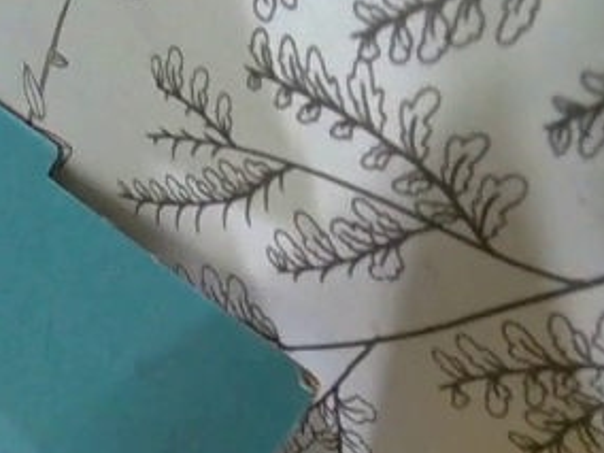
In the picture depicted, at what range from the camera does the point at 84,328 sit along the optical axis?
0.090 metres

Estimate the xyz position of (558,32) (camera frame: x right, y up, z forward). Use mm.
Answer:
(16, 12, 56)

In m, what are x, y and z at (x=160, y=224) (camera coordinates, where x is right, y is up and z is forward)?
(-0.016, 0.000, 0.091)

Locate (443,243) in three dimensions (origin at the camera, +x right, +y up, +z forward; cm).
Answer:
(1.1, -0.1, 6.8)

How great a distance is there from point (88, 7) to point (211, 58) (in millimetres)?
17

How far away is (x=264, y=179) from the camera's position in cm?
7.8

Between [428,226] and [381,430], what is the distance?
24 mm

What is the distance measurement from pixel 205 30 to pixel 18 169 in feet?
0.120

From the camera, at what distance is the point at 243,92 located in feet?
0.248

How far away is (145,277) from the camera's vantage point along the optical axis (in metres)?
0.092

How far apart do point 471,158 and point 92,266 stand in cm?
4.8

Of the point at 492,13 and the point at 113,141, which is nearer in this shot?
the point at 492,13

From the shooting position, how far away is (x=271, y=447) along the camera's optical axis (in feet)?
0.272

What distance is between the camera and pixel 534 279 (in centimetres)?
6.4

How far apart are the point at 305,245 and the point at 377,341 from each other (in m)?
0.011

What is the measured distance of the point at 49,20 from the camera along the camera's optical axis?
9.0cm

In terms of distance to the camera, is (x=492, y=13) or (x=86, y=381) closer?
(x=492, y=13)

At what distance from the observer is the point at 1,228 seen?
0.318 ft

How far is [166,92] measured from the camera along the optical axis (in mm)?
82

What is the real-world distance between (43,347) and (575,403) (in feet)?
0.183

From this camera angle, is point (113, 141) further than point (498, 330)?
Yes
